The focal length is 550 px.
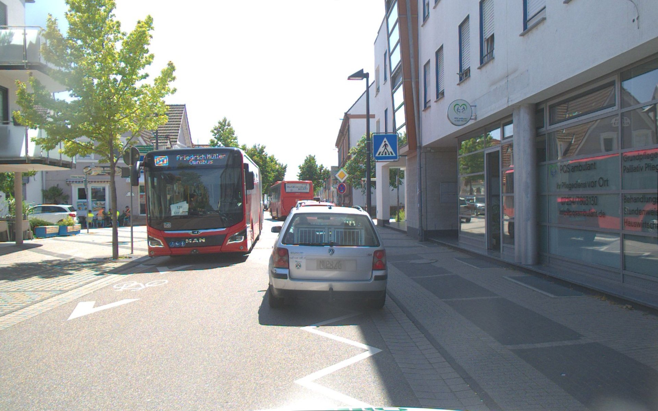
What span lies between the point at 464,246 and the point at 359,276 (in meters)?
9.40

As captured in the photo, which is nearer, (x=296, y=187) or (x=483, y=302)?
(x=483, y=302)

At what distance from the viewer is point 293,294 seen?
7.27 m

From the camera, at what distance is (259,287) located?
10.1 m

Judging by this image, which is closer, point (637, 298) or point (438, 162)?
point (637, 298)

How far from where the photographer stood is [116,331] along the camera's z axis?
22.4ft

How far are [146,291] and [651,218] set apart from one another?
8120 mm

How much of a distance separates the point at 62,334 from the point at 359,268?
376 centimetres

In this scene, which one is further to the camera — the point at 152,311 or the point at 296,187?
the point at 296,187

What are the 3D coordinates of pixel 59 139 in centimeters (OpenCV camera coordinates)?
(-764, -167, 1537)

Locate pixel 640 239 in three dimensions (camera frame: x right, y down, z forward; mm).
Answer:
(4271, 500, 7714)

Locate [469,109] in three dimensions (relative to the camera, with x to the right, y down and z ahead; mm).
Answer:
(3242, -2126, 13274)

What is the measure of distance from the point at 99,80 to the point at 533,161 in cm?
1154

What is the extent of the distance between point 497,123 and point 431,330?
27.1 ft

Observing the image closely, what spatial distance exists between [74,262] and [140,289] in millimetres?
6432

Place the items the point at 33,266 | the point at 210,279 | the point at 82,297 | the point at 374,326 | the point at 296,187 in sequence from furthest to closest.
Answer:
1. the point at 296,187
2. the point at 33,266
3. the point at 210,279
4. the point at 82,297
5. the point at 374,326

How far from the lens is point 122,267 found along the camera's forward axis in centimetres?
1396

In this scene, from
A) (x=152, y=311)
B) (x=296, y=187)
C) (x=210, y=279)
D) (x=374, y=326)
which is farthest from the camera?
(x=296, y=187)

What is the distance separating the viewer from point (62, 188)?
37.7 m

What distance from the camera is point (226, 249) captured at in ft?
47.0

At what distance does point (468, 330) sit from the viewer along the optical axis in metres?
6.59

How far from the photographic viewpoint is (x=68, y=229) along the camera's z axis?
25.8 m

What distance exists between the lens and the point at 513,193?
12475mm
